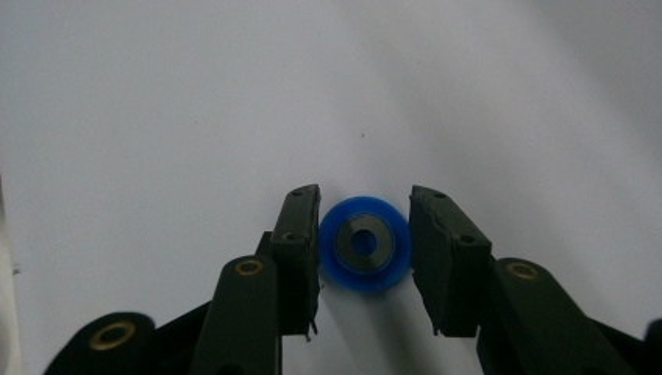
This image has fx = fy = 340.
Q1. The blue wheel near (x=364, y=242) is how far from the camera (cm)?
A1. 9.0

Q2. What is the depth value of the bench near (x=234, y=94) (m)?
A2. 0.138

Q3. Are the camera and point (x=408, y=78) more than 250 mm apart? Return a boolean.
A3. False

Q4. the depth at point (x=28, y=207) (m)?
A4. 0.128

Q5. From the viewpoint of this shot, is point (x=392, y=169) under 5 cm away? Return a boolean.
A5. False

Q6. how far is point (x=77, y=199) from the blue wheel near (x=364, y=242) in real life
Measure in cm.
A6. 11.2

